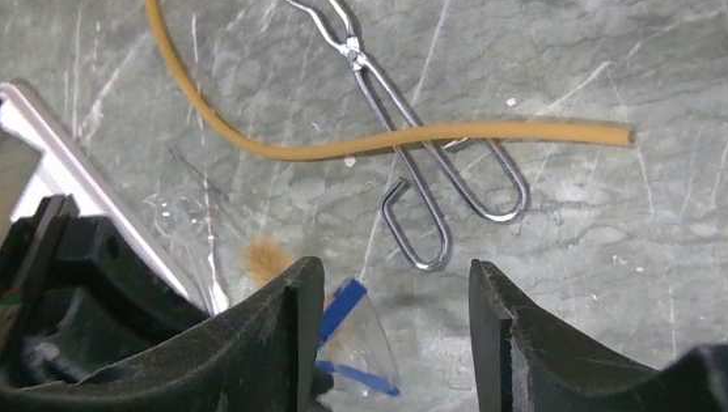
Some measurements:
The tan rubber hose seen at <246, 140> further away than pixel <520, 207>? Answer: Yes
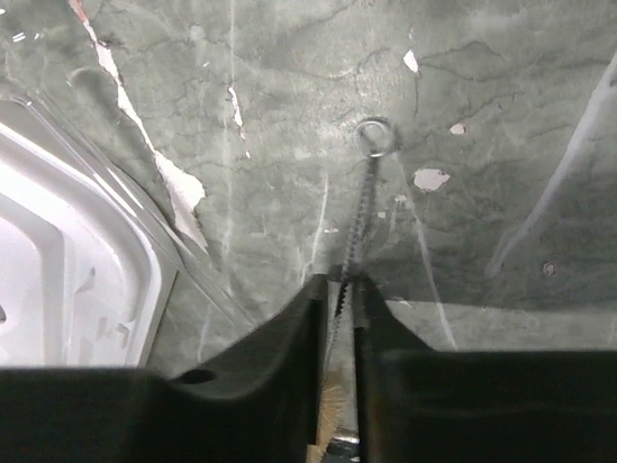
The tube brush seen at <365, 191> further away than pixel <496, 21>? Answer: Yes
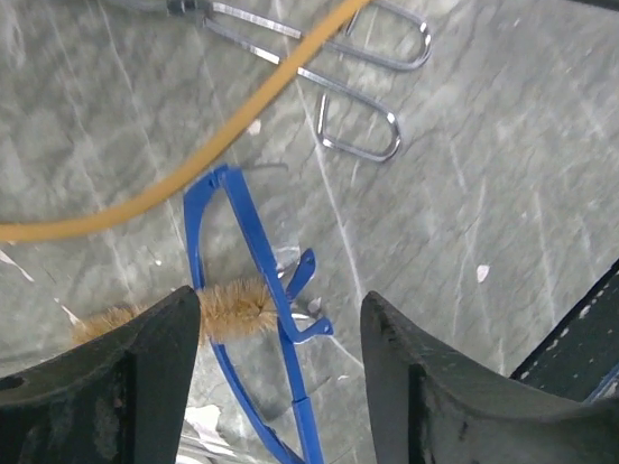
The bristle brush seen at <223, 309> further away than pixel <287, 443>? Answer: No
